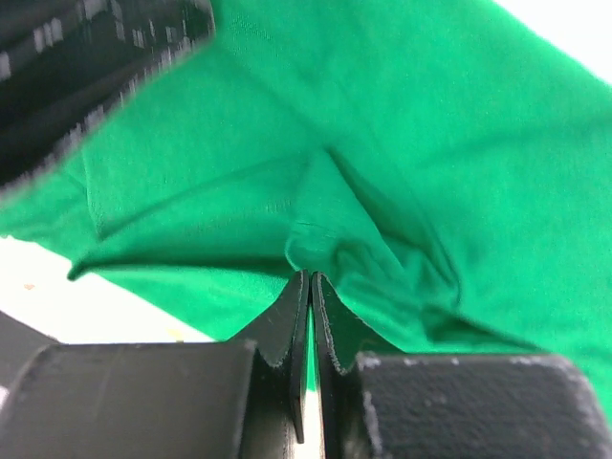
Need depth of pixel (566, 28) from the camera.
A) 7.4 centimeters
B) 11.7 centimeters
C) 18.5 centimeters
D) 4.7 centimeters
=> B
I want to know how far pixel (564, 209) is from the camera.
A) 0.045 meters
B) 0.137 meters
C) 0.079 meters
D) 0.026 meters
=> B
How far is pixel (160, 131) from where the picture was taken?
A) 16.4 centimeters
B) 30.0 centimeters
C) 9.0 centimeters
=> A
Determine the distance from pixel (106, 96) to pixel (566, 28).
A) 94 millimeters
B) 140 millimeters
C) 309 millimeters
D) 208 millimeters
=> B
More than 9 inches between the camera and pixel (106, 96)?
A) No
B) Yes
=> A
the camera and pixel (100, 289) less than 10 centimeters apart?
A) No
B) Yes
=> A
